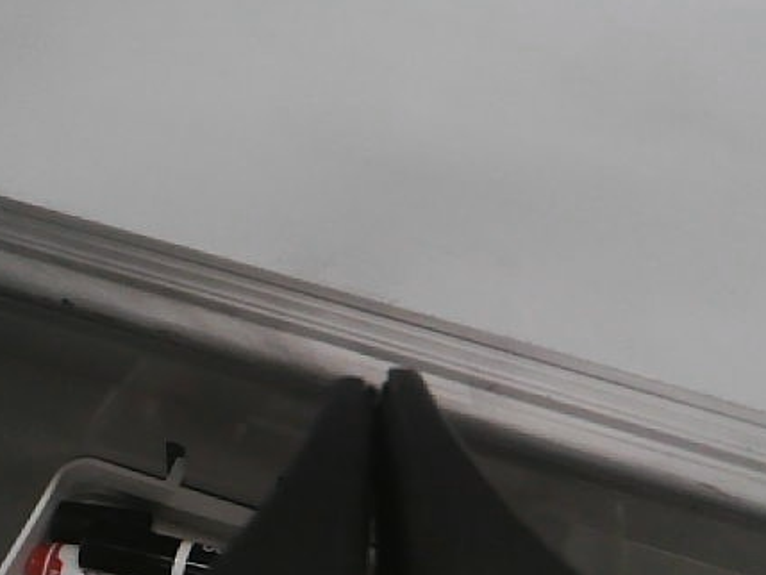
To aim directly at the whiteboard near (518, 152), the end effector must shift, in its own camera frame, up.
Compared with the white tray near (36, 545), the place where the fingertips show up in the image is higher.
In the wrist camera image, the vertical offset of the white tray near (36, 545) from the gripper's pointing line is 5.2 inches down.
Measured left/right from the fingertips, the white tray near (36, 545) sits 4.3 inches left.
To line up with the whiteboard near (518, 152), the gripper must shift right.
